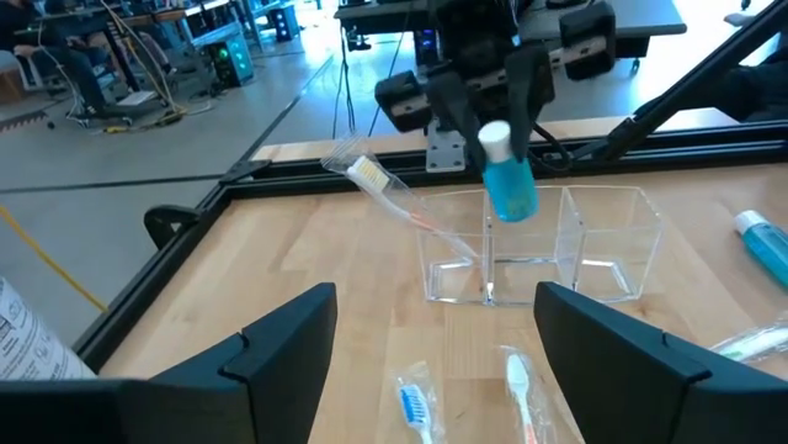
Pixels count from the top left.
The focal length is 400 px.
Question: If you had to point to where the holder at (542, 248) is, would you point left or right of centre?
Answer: Right.

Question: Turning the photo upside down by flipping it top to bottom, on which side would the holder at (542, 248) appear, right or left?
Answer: Right.

